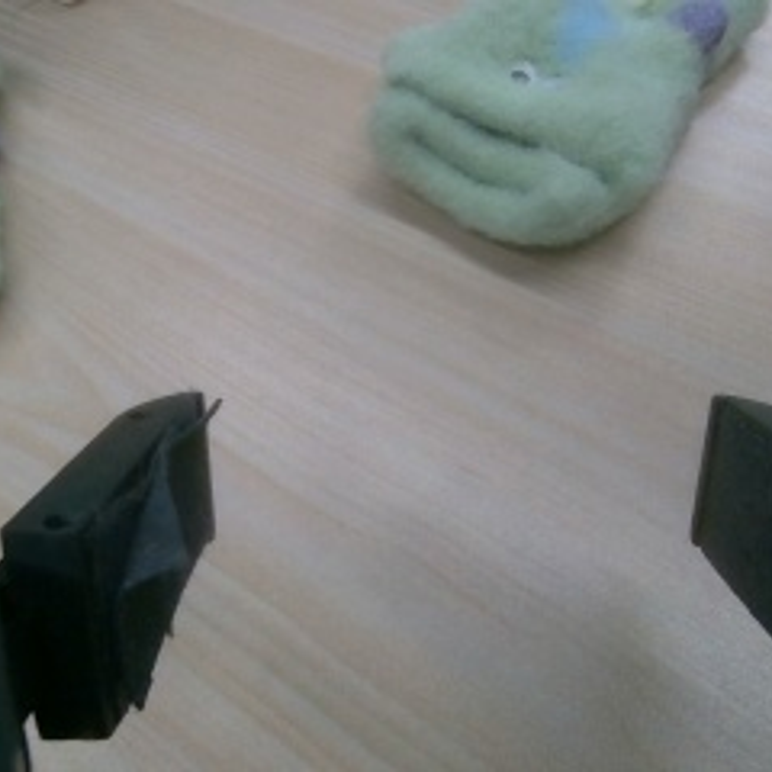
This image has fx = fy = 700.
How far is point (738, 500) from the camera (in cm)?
9.0
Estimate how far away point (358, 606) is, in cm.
12.8
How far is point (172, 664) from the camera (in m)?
0.126
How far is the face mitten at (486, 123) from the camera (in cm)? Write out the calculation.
Physical size ≈ 7.4 cm
Edge pixels: (371, 123), (686, 123)
Size in pixels = 686 - 371 = 315 px
Depth = focal length · physical size / size in pixels = 700 · 7.4 / 315 = 16.4 cm
